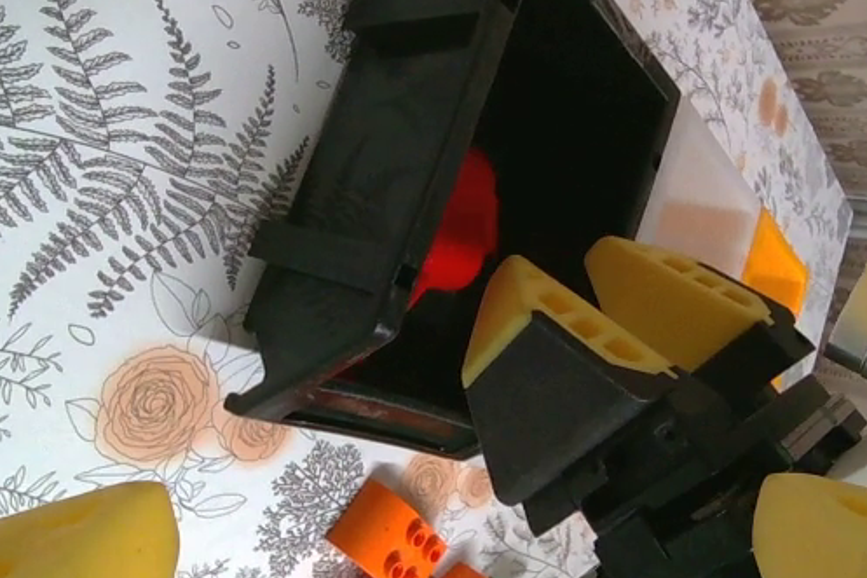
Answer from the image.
Which way should a virtual pan shift the view, right or left, so that the white bin at x=700, y=198 drifts toward the centre?
right
To tow the white bin at x=700, y=198 closer to the centre of the photo, which side of it should the rope be tied to, right or left?
left
